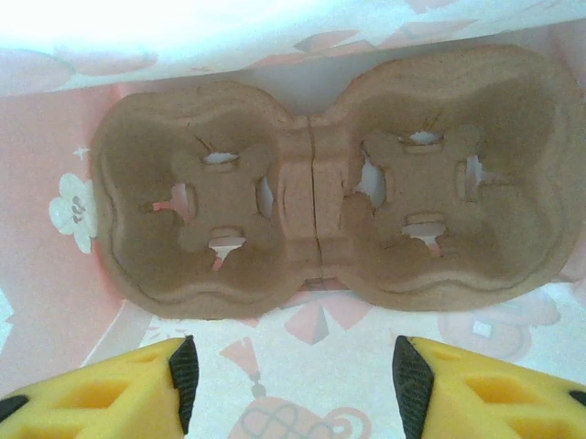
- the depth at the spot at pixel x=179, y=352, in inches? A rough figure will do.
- Somewhere near 3 inches.
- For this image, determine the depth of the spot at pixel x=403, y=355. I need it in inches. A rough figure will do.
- Approximately 3 inches.
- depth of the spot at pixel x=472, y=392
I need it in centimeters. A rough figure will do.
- Estimated at 6 centimeters.
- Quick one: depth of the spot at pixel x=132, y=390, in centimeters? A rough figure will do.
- 7 centimeters, roughly.
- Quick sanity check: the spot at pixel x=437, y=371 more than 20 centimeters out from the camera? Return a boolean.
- False
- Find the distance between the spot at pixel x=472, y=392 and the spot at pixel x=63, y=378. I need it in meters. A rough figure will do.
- Estimated: 0.08 meters.
